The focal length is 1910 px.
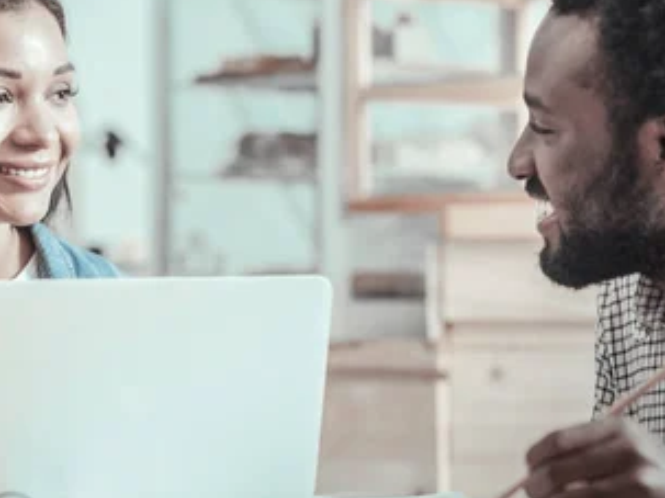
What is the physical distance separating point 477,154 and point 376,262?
33cm

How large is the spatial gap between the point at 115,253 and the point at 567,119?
384 centimetres

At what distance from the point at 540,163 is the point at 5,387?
0.51m

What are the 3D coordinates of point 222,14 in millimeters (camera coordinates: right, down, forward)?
(-274, -587, 4765)

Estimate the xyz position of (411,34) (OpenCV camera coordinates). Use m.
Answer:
(0.17, -0.48, 4.26)

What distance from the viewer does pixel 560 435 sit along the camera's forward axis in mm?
1350

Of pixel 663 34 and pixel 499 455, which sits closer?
pixel 663 34

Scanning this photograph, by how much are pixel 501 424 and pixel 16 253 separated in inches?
64.9

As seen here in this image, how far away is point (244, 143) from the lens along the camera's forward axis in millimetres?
4554

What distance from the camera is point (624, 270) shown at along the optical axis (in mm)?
1640

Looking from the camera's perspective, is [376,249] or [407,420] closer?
[407,420]

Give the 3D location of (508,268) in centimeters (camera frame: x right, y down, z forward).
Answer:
(32, 4, 351)

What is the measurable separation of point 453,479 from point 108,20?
307 cm

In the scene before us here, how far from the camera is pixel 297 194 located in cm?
459

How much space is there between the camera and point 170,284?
1.47 metres

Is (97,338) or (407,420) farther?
(407,420)

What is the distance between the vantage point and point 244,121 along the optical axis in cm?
472

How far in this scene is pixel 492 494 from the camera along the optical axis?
11.5 feet

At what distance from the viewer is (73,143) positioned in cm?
200

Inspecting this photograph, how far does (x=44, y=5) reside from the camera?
2006 mm

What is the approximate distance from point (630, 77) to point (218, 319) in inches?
16.1

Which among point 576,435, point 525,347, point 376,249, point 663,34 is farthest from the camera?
point 376,249

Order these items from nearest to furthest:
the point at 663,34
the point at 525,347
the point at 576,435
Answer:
the point at 576,435 → the point at 663,34 → the point at 525,347
